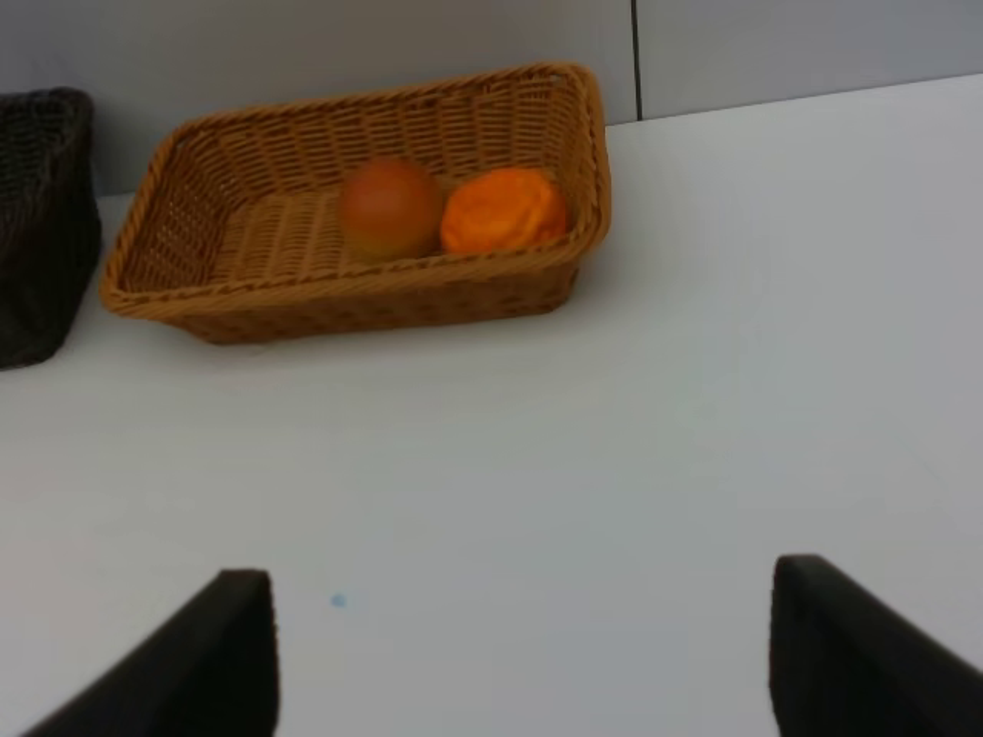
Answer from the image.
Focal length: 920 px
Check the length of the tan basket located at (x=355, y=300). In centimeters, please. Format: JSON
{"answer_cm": 28.7}
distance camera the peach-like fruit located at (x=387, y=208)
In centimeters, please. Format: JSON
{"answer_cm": 55.2}
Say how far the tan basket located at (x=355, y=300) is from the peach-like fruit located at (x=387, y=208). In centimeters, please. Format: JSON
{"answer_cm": 7.2}
